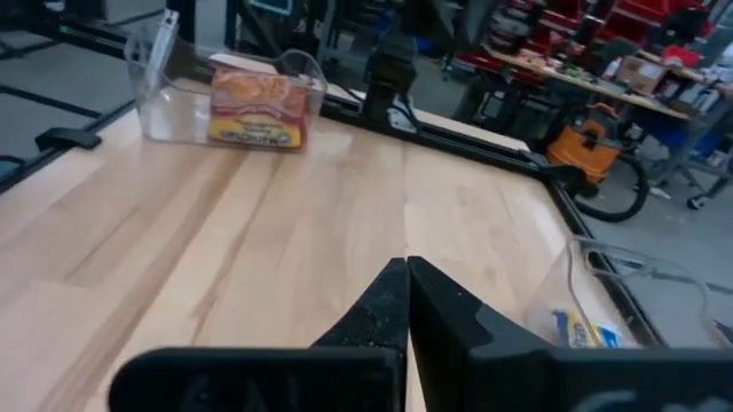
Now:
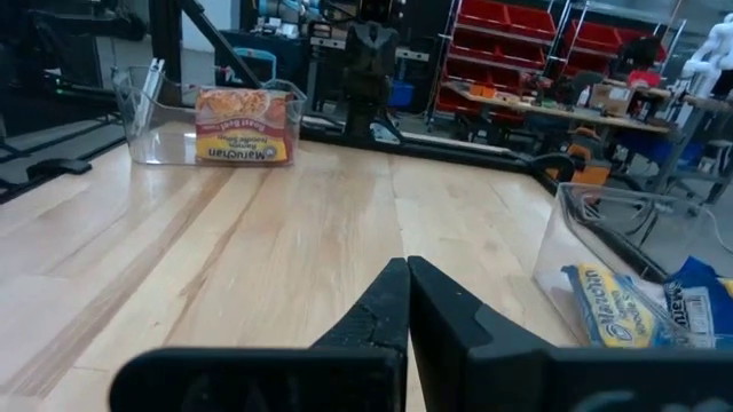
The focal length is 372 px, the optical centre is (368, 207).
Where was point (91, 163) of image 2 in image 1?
[99, 135]
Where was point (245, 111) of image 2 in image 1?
[263, 97]
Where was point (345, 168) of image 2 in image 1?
[358, 158]
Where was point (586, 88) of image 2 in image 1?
[617, 59]
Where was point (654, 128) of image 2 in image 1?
[676, 114]
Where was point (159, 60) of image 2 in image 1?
[173, 12]
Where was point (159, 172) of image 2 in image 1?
[170, 151]
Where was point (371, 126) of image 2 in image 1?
[389, 110]
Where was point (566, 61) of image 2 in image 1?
[603, 23]
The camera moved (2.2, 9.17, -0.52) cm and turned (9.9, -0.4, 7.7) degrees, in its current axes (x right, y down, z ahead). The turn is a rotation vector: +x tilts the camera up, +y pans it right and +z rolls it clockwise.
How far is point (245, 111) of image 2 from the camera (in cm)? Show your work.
In image 1: (263, 97)
Lens distortion: small
Corrected for the turn = (263, 97) rotated by (-9.9, 0.4, -7.7) degrees = (260, 178)
Parallax in y = 178 − 111 = 67 px
Pixels from centre = 178 − 207 = -29 px
Depth = (focal length × move down − pixels from centre × move ahead) / parallax = (372 × 9.17 − (-29) × (-0.52)) / 67 = (3411.24 − 15.08) / 67 = 3396.16 / 67 = 50.7 cm
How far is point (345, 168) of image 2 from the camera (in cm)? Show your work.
In image 1: (358, 158)
Lens distortion: small
Corrected for the turn = (358, 158) rotated by (-9.9, 0.4, -7.7) degrees = (359, 224)
Parallax in y = 224 − 168 = 56 px
Pixels from centre = 224 − 207 = 17 px
Depth = (focal length × move down − pixels from centre × move ahead) / parallax = (372 × 9.17 − 17 × (-0.52)) / 56 = (3411.24 − (-8.84)) / 56 = 3420.08 / 56 = 61.1 cm
